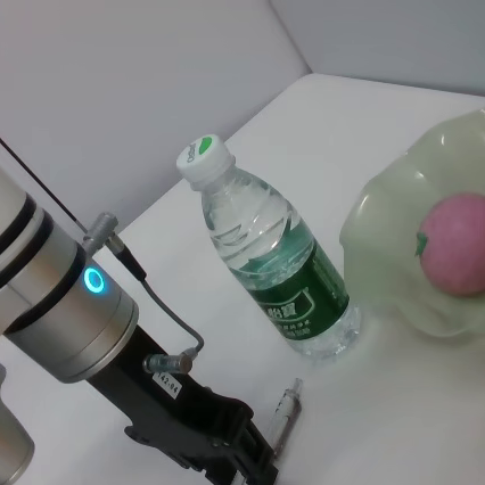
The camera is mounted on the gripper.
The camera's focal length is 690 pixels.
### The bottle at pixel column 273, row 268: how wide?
I'd say 5.8 cm.

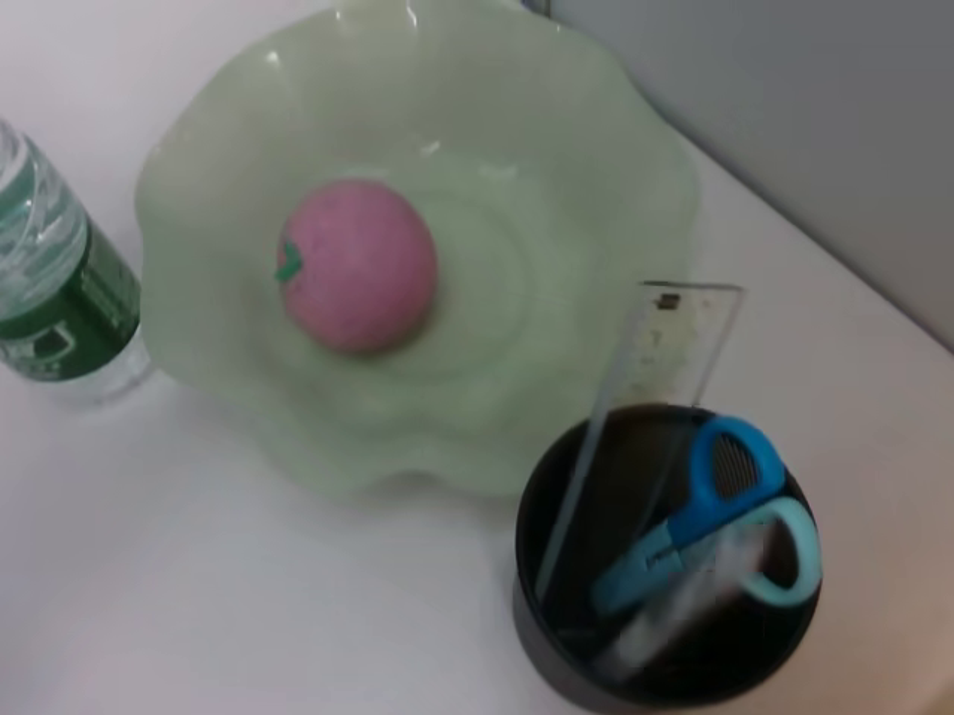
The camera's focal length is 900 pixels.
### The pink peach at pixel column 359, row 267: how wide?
I'd say 6.1 cm.

